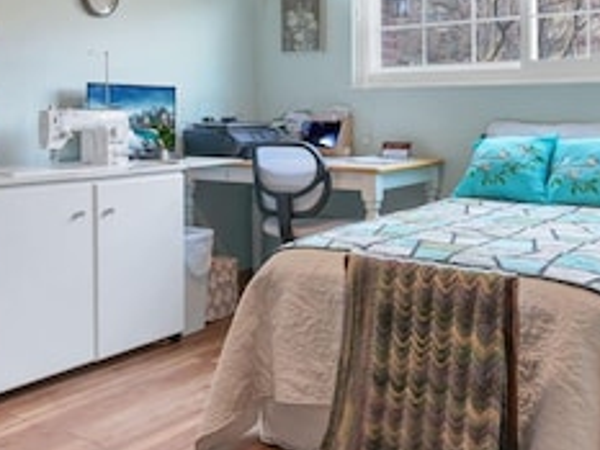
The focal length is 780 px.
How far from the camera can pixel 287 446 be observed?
253cm

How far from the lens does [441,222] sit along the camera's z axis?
291cm

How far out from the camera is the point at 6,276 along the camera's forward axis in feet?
8.80

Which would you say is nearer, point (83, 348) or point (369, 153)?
point (83, 348)

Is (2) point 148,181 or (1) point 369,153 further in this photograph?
(1) point 369,153

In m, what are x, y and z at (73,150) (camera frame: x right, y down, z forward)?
(-1.09, -0.36, 3.58)

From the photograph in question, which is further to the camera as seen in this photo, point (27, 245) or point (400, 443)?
point (27, 245)

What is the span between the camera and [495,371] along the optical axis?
1963 millimetres

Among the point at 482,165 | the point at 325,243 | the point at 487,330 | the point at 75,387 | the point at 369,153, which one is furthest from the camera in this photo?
the point at 369,153

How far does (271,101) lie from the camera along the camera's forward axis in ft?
15.7

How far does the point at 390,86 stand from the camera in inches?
170

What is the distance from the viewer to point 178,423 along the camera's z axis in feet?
8.83

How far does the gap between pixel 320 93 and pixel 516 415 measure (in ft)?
9.46

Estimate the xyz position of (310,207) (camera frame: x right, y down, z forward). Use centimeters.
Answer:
(3, -10, 369)

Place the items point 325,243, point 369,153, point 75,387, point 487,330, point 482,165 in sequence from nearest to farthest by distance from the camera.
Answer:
point 487,330
point 325,243
point 75,387
point 482,165
point 369,153

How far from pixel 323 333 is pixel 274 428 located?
433 mm

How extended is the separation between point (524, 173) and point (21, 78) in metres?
2.25

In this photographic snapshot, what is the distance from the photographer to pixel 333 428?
2.25 m

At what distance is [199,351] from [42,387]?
742mm

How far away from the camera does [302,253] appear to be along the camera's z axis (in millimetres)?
2365

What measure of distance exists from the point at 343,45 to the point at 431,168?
0.90 metres

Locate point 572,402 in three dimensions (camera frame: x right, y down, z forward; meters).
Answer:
(0.63, 0.40, 1.98)

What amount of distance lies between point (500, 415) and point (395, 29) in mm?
2831
